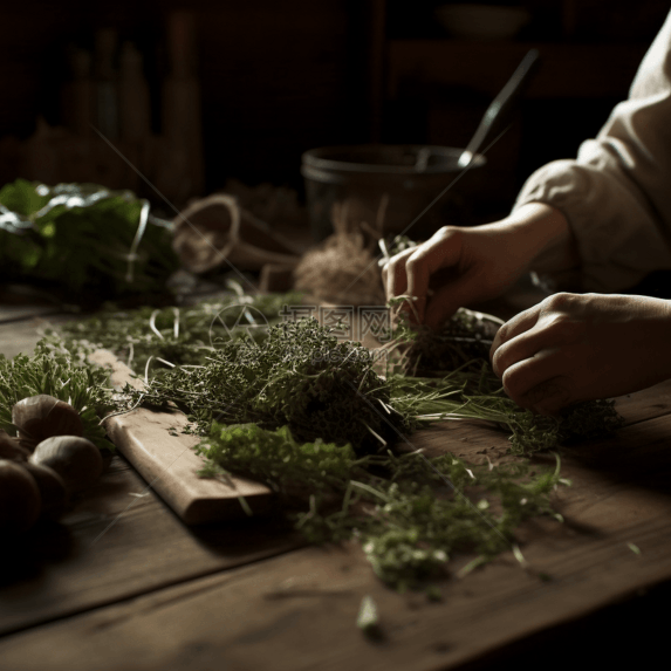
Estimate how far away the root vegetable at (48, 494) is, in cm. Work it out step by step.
Edge pixels: (35, 464), (55, 519)
Actual span ≈ 5.3 cm
Span in pixels = sqrt((55 - 35)^2 + (519 - 464)^2) = 59 px
Focal length ≈ 790 px
Depth = focal length * actual span / span in pixels = 790 * 5.3 / 59 = 71.0 cm
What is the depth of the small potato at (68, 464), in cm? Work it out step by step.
Edge pixels: (43, 440), (96, 480)
Actual span ≈ 6.5 cm
Span in pixels = sqrt((96 - 43)^2 + (480 - 440)^2) = 66 px
Depth = focal length * actual span / span in pixels = 790 * 6.5 / 66 = 77.8 cm
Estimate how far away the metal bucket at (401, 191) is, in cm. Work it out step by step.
Edge pixels: (301, 173), (462, 169)
Actual span ≈ 33.7 cm
Span in pixels = sqrt((462 - 301)^2 + (173 - 169)^2) = 161 px
Depth = focal length * actual span / span in pixels = 790 * 33.7 / 161 = 165.4 cm
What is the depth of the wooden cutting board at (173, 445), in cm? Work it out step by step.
Edge pixels: (90, 354), (267, 510)
Actual span ≈ 23.5 cm
Span in pixels = sqrt((267 - 90)^2 + (510 - 354)^2) = 236 px
Depth = focal length * actual span / span in pixels = 790 * 23.5 / 236 = 78.7 cm
